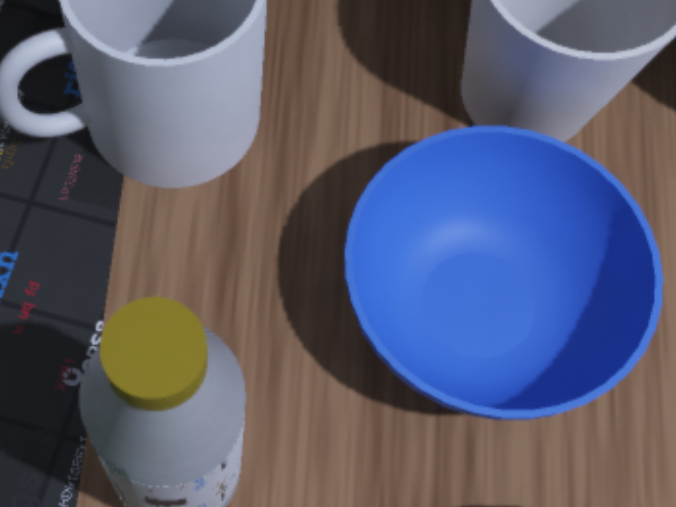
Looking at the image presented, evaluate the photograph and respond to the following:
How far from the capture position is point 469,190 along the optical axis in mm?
476

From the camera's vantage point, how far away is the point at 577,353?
1.488 feet

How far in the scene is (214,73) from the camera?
0.41 metres

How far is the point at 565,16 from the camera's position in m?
0.51

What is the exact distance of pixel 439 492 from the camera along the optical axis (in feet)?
1.44

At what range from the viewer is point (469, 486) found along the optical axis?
440 mm

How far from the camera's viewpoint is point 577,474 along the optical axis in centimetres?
44.7

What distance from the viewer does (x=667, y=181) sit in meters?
0.51
